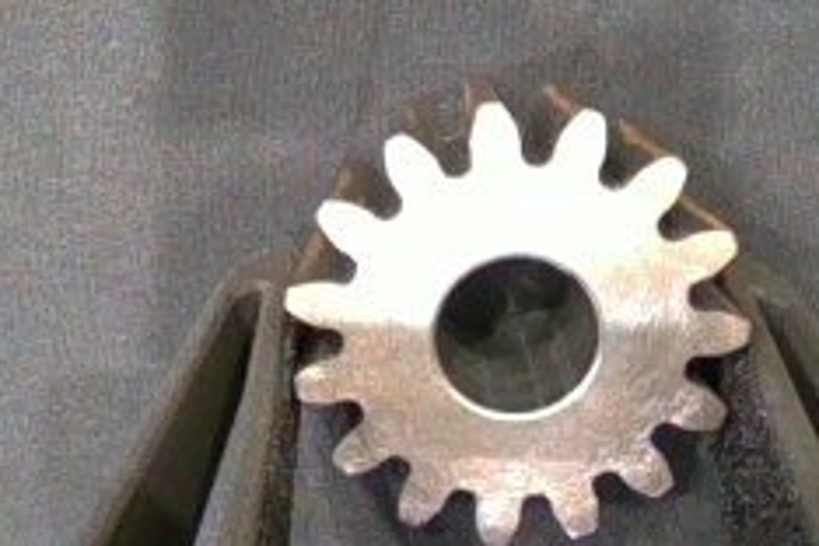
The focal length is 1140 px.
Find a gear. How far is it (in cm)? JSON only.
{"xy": [523, 327], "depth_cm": 12.0}
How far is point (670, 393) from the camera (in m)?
0.111
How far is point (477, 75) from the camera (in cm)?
12.0
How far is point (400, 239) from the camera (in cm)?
10.8
